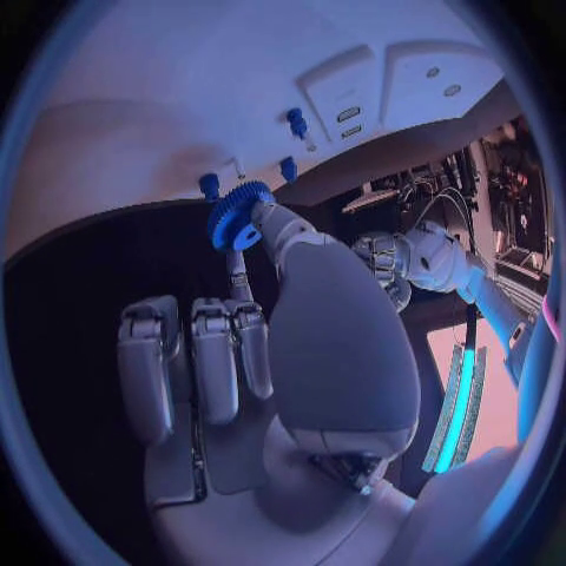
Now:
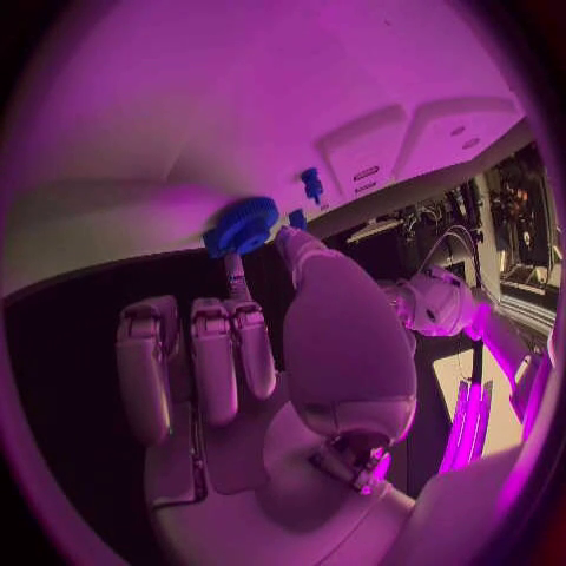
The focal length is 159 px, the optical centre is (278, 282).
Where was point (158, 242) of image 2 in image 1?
[154, 190]
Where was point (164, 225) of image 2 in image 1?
[160, 169]
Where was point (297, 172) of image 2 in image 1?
[282, 112]
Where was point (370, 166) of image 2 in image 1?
[352, 107]
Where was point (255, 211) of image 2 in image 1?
moved
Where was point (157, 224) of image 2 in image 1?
[153, 167]
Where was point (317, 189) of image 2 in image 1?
[301, 126]
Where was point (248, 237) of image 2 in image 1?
moved
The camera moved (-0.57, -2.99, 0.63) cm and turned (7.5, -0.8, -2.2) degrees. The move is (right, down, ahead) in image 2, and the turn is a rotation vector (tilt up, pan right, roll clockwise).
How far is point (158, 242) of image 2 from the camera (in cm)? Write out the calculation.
In image 1: (154, 190)
Lens distortion: too large to triangulate
Depth ≈ 11.7 cm
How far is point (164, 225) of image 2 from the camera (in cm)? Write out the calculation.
In image 1: (160, 169)
Lens distortion: too large to triangulate
Depth ≈ 10.0 cm
